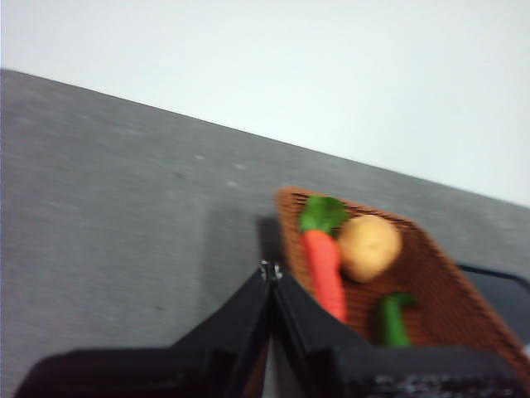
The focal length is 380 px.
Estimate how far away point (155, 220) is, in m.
0.386
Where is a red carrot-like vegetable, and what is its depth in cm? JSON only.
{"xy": [325, 213], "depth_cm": 39.5}
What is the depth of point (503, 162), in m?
0.937
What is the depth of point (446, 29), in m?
0.730
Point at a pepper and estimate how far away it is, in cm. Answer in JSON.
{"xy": [392, 332], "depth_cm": 29.8}
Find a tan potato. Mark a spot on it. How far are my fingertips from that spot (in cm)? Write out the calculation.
Where the fingertips would meet: pixel (270, 275), depth ≈ 13.3 cm
Tan potato: pixel (368, 240), depth ≈ 36.9 cm
Forward = object depth - fingertip depth = 36.9 - 13.3 = 23.6 cm
Right of the fingertips ≈ 9.6 cm
Down from the fingertips ≈ 1.3 cm
Total distance = √(forward² + right² + down²) = √(23.6² + 9.6² + 1.3²) = 25.5 cm
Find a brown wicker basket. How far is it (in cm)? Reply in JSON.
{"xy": [451, 314], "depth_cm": 35.7}
